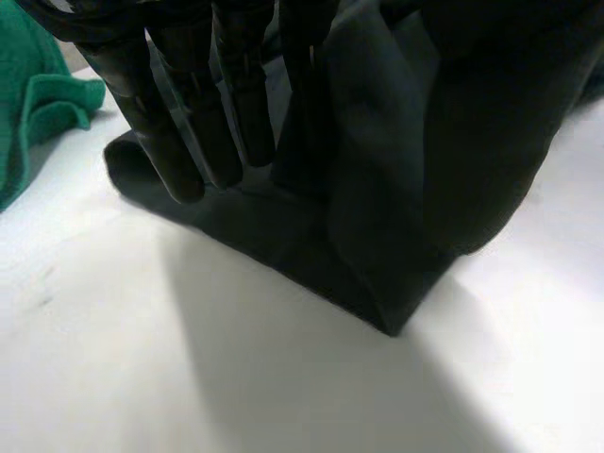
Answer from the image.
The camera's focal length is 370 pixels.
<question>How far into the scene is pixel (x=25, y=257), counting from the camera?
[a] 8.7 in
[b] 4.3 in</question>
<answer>[a] 8.7 in</answer>
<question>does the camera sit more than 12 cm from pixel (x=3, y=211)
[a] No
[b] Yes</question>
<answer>[b] Yes</answer>
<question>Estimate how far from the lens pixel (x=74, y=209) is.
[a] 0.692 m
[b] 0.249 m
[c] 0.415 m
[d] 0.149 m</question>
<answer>[b] 0.249 m</answer>
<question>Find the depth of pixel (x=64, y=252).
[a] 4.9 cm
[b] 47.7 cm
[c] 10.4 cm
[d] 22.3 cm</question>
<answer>[d] 22.3 cm</answer>
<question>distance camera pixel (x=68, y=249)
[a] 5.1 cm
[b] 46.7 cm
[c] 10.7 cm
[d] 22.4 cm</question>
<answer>[d] 22.4 cm</answer>
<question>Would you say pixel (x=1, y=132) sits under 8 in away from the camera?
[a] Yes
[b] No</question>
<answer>[b] No</answer>
